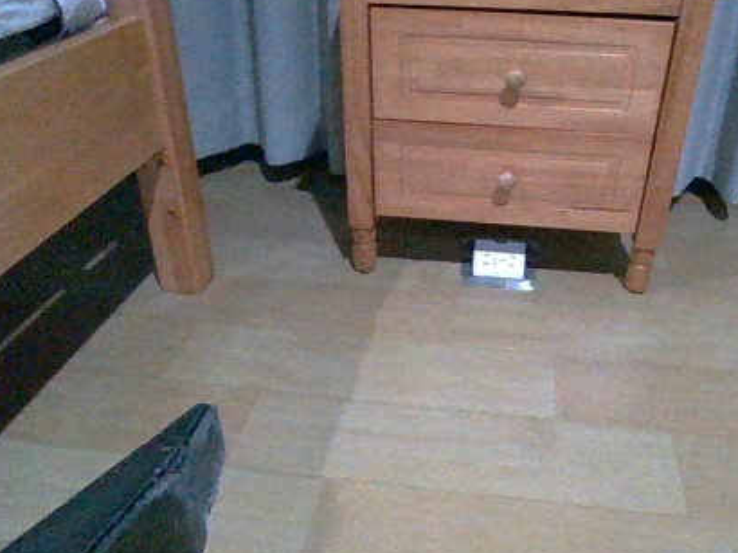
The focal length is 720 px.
What is the distance between the camera and pixel x=99, y=526? In centimetres, please. Just the number. Answer: 7.7
Let me check the distance from pixel x=472, y=494 to pixel x=99, y=526. In centimetres, please. Just the number. Answer: 70.4
Judge whether pixel x=620, y=197 lies more than 200 cm away from the camera. Write 1 for yes and 0 for no. Answer: 0
How far back is pixel x=121, y=362 relative to pixel x=472, y=494, as seen by the camera? In centimetres, please. Just the number. Answer: 21.3
Depth of pixel x=281, y=168 from the viewer? In centimetres, please. Just the number. Answer: 147.8
Does pixel x=537, y=413 fall at a range of less than 100 cm from the camera? Write 1 for yes and 0 for no. Answer: 1
Report the depth value at pixel x=402, y=505. In centimetres, please. Just the number. Answer: 73.0
